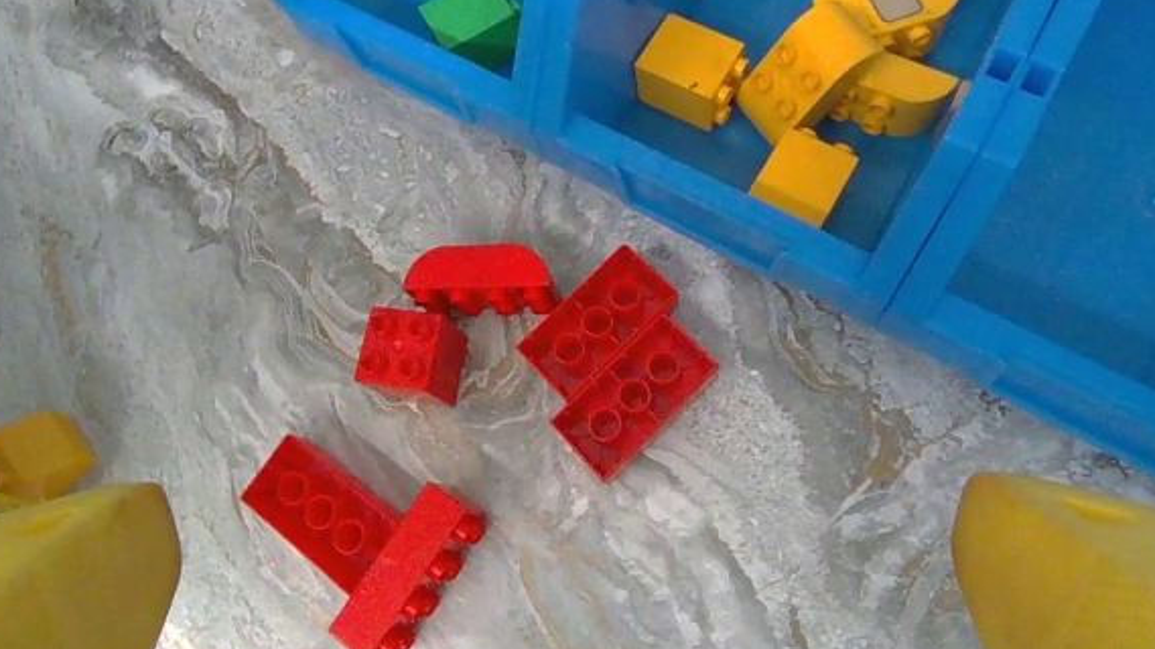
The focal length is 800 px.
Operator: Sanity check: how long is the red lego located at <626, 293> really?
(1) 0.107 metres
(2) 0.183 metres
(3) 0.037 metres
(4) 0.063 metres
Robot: (4) 0.063 metres
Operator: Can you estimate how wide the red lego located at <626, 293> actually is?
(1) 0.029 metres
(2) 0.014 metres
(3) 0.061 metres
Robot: (1) 0.029 metres
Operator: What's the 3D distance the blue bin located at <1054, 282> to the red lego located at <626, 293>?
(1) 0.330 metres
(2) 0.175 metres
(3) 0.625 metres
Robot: (2) 0.175 metres
